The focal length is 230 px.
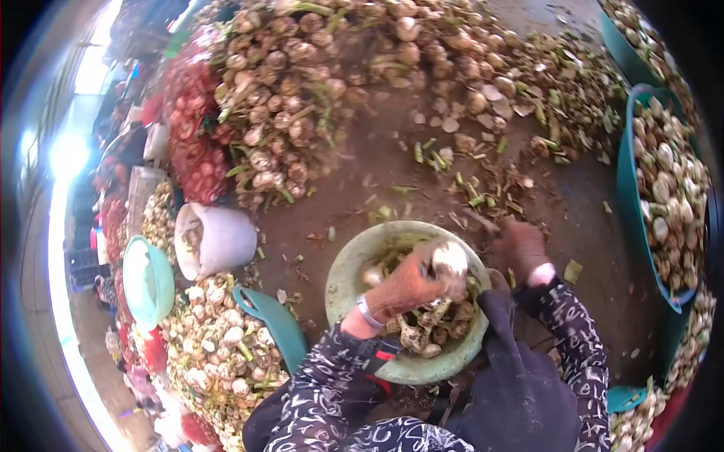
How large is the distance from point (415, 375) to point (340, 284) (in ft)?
0.897

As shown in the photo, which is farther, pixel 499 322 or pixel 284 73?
pixel 284 73

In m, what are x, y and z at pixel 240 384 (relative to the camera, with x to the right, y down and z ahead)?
(-0.337, 0.382, 0.454)

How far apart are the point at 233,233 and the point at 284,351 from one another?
1.282 ft

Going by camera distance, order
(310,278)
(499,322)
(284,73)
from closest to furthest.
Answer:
(499,322), (284,73), (310,278)

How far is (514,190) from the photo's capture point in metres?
0.442

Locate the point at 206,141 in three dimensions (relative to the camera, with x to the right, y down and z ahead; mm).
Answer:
(-560, -339, 604)

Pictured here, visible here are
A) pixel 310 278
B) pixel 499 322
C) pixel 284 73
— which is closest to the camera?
pixel 499 322

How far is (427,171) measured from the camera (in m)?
0.528

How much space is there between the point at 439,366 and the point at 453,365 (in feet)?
0.135

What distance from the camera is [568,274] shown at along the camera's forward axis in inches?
15.29

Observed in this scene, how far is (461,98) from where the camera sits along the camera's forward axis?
44.8 centimetres

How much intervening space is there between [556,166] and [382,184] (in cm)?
44.2

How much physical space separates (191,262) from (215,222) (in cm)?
23.1

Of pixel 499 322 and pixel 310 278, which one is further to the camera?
pixel 310 278

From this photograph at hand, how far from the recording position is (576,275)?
0.383 metres

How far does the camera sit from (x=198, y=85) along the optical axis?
1.367 feet

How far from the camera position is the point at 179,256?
618 millimetres

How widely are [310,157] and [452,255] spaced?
17.46 inches

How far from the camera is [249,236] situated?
721 mm

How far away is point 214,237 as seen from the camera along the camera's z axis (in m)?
0.575

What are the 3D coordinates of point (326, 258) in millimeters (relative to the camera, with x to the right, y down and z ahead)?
(-119, 54, 647)
